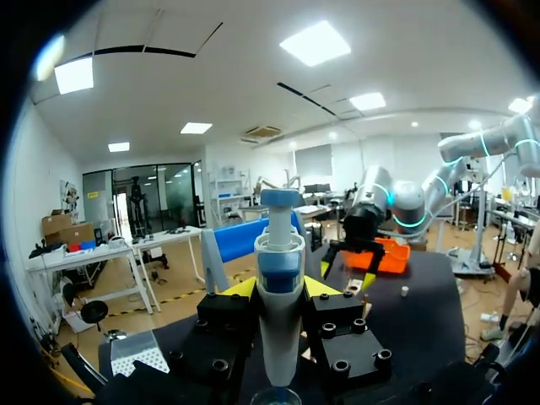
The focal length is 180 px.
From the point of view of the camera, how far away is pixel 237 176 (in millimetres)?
5234

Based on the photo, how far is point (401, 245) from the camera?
0.64m

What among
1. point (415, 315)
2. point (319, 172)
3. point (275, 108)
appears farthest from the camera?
point (319, 172)

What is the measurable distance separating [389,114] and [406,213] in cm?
380.3

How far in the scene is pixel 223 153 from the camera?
5001mm

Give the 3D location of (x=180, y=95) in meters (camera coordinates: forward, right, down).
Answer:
(1.964, -1.463, -1.712)

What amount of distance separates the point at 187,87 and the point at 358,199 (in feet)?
8.56

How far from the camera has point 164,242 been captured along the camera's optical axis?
1.46m

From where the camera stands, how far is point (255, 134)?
173.43 inches

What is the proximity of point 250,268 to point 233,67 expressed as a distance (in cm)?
271.6

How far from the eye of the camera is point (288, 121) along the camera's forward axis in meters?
3.78

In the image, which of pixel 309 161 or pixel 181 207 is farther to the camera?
pixel 309 161

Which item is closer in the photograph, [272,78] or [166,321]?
[166,321]

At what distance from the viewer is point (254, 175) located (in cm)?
572.9

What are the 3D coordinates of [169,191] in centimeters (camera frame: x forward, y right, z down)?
(498.9, -351.7, -63.0)

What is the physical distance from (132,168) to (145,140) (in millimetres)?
1597

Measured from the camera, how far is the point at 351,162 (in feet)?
17.23

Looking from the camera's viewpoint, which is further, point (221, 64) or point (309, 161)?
point (309, 161)

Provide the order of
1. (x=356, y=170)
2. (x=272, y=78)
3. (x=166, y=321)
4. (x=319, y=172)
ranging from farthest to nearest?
(x=319, y=172) > (x=356, y=170) > (x=272, y=78) > (x=166, y=321)

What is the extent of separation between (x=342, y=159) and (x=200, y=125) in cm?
435.6

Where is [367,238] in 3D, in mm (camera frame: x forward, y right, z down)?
(364, 199, 62)

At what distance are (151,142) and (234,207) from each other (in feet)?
9.80

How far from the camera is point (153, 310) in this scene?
4.367ft
